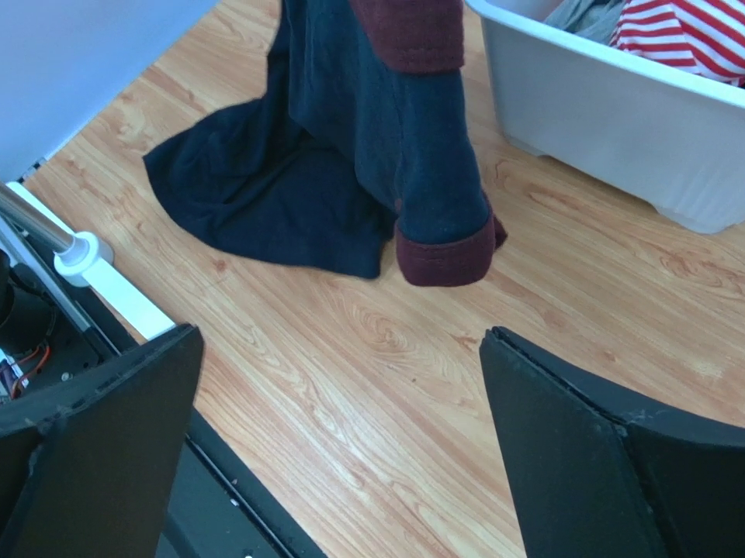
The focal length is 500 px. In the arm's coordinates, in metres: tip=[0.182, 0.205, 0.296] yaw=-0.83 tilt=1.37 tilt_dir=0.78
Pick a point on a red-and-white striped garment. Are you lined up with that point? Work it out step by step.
Red-and-white striped garment: pixel (728, 39)
Spot straight below the gripper: (428, 460)
Offset right in the picture ≈ 0.222 m
Offset up in the picture ≈ 0.222 m
Picture right, in the arm's axes = (cos(yaw), sin(yaw)) = (cos(-0.83), sin(-0.83)) = (0.675, -0.738)
Picture up, in the arm's axes = (-sin(yaw), cos(yaw)) = (0.738, 0.675)
Move = offset right * picture right + offset up * picture up = 0.222 * (0.675, -0.738) + 0.222 * (0.738, 0.675) = (0.314, -0.014) m
Goal = tip + move = (0.182, 0.205) + (0.314, -0.014) = (0.496, 0.191) m
Length of the move = sqrt(0.314^2 + (-0.014)^2) = 0.314 m
Lined up (within 0.02 m)? 0.314 >= 0.02, so no
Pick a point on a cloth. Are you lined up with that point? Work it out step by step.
Cloth: pixel (327, 167)
Spot straight below the gripper: (428, 460)
Offset right in the picture ≈ -0.081 m
Offset up in the picture ≈ 0.301 m
Picture right, in the arm's axes = (cos(yaw), sin(yaw)) = (cos(-0.83), sin(-0.83)) = (0.675, -0.738)
Picture up, in the arm's axes = (-sin(yaw), cos(yaw)) = (0.738, 0.675)
Move = offset right * picture right + offset up * picture up = -0.081 * (0.675, -0.738) + 0.301 * (0.738, 0.675) = (0.167, 0.263) m
Goal = tip + move = (0.182, 0.205) + (0.167, 0.263) = (0.349, 0.468) m
Length of the move = sqrt(0.167^2 + 0.263^2) = 0.312 m
Lined up (within 0.02 m)? 0.312 >= 0.02, so no
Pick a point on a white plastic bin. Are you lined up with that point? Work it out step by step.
White plastic bin: pixel (693, 142)
Spot straight below the gripper: (428, 460)
Offset right in the picture ≈ 0.201 m
Offset up in the picture ≈ 0.175 m
Picture right, in the arm's axes = (cos(yaw), sin(yaw)) = (cos(-0.83), sin(-0.83)) = (0.675, -0.738)
Picture up, in the arm's axes = (-sin(yaw), cos(yaw)) = (0.738, 0.675)
Move = offset right * picture right + offset up * picture up = 0.201 * (0.675, -0.738) + 0.175 * (0.738, 0.675) = (0.265, -0.030) m
Goal = tip + move = (0.182, 0.205) + (0.265, -0.030) = (0.447, 0.175) m
Length of the move = sqrt(0.265^2 + (-0.030)^2) = 0.267 m
Lined up (within 0.02 m)? 0.267 >= 0.02, so no
